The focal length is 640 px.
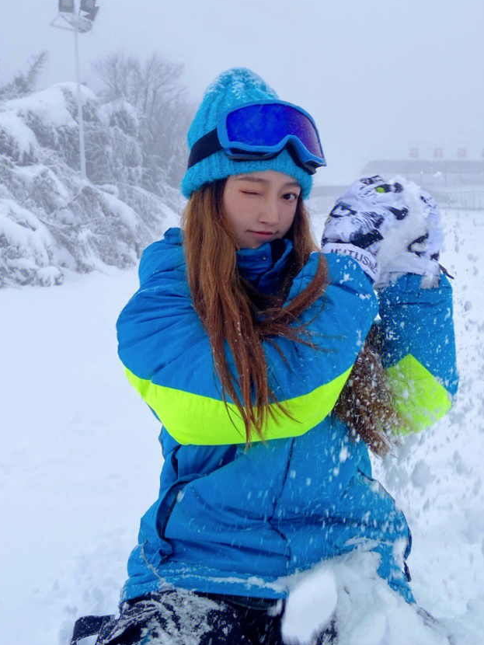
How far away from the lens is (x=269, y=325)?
1.50m

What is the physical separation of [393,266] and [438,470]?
1.54m

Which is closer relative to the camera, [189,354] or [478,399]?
[189,354]

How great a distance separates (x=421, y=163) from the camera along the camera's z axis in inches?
155

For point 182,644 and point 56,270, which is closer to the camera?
point 182,644

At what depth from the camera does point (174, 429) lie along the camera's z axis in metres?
1.57

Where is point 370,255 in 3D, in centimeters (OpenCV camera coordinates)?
(34, -18, 163)

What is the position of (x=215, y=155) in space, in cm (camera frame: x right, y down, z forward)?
(-7, -43, 162)

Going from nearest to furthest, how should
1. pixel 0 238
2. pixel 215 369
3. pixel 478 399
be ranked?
pixel 215 369, pixel 478 399, pixel 0 238

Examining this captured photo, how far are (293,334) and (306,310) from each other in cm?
7

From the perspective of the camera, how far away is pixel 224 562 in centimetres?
167

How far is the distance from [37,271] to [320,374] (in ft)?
30.5

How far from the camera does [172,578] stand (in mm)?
1683

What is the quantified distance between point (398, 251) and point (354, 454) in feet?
1.93

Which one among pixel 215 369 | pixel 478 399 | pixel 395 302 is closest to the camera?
pixel 215 369

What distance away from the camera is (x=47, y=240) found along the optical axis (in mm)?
11306

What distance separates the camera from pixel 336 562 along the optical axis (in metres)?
1.74

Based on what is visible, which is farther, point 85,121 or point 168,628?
point 85,121

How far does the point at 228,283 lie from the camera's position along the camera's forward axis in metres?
1.54

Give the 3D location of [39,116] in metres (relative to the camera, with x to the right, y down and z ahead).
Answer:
(-4.35, -4.43, 13.85)

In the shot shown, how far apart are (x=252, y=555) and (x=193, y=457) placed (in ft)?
0.96

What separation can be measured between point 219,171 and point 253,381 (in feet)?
1.81

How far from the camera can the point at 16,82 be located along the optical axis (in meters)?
19.5
